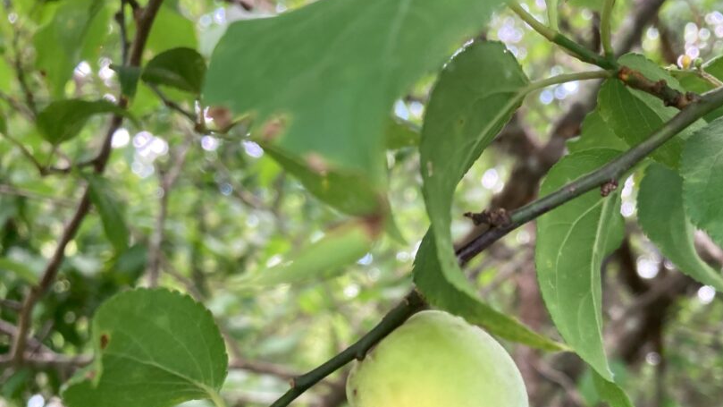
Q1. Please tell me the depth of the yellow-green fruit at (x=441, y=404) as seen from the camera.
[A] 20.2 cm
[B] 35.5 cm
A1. A

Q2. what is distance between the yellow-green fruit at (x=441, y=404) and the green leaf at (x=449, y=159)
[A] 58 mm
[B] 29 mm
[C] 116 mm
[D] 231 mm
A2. A

